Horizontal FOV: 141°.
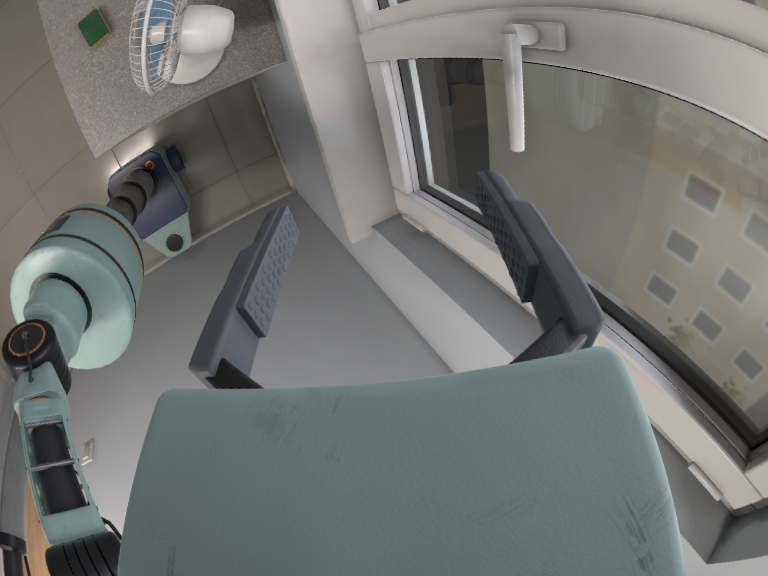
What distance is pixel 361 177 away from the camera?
2.280 feet

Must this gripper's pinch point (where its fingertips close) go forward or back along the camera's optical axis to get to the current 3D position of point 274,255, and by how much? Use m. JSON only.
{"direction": "back", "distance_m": 0.018}

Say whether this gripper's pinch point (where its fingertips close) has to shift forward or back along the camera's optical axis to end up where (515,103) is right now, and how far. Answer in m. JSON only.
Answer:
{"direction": "forward", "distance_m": 0.109}

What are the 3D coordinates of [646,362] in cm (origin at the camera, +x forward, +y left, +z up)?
(28.6, -32.9, -9.3)

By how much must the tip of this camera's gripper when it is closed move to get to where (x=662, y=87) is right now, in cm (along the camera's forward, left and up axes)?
(0.6, -21.7, 11.9)

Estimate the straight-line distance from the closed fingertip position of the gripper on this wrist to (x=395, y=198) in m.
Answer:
0.623

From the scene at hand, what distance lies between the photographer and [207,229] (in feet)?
5.451

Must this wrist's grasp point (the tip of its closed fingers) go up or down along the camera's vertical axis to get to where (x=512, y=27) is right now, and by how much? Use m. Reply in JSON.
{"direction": "up", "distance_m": 0.189}

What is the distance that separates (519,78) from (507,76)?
0.44 inches

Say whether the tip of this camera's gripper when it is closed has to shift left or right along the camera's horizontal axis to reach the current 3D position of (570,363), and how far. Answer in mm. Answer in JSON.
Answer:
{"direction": "right", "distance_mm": 28}

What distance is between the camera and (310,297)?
106.2 centimetres

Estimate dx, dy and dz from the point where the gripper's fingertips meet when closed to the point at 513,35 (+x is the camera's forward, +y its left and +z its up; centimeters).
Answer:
(6.2, -11.3, 18.2)

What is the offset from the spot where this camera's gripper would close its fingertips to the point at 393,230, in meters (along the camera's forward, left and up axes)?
(0.625, -0.024, 0.104)

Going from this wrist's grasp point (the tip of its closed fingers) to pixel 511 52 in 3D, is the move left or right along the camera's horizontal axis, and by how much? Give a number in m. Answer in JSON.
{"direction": "right", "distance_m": 0.113}

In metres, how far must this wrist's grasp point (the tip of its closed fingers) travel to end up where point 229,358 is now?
0.087

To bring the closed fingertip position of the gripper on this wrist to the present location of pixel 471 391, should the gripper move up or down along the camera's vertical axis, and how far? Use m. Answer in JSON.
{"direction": "down", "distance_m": 0.051}

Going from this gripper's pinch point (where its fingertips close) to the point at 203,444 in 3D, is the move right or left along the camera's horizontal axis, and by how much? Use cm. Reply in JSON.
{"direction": "left", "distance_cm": 2.8}

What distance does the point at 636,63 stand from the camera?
143 millimetres

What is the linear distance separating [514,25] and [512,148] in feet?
0.414
